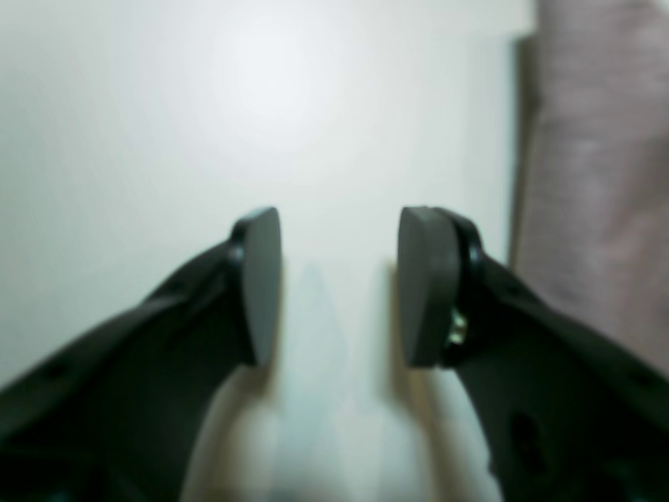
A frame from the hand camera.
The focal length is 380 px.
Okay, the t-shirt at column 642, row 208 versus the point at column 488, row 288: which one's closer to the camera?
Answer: the point at column 488, row 288
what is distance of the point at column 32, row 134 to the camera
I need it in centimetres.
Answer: approximately 12.6 cm
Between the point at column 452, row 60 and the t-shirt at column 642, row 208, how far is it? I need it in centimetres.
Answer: approximately 9.3 cm
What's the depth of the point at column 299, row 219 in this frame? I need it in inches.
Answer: approximately 5.3 in
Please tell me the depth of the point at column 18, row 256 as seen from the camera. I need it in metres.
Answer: approximately 0.124 m
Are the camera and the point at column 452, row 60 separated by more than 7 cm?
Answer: yep
